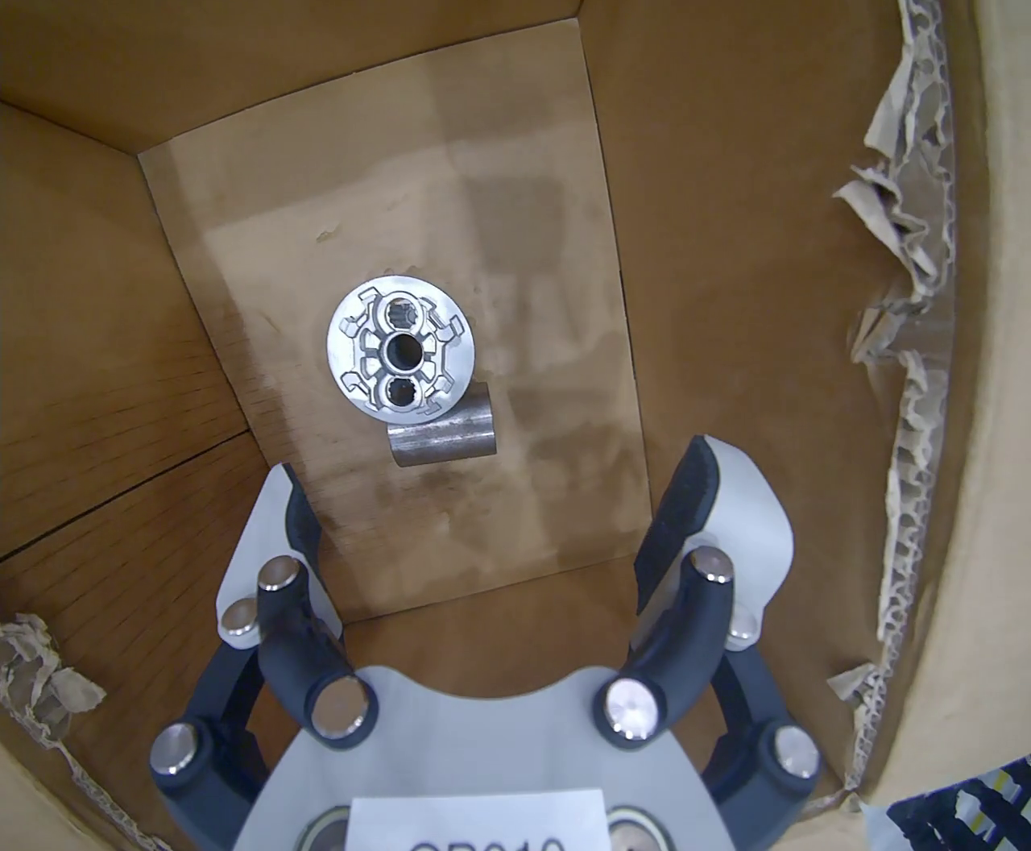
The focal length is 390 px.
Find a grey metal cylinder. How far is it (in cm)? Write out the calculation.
Location: (463, 433)
Edge pixels: (387, 432), (492, 417)
Size in pixels = sqrt((492 - 387)^2 + (432 - 417)^2) = 106 px
Real size ≈ 4.9 cm
Depth = focal length * real size / size in pixels = 390 * 4.9 / 106 = 18.0 cm
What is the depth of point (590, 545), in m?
0.245
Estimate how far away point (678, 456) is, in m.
0.187
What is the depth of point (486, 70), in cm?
16.6
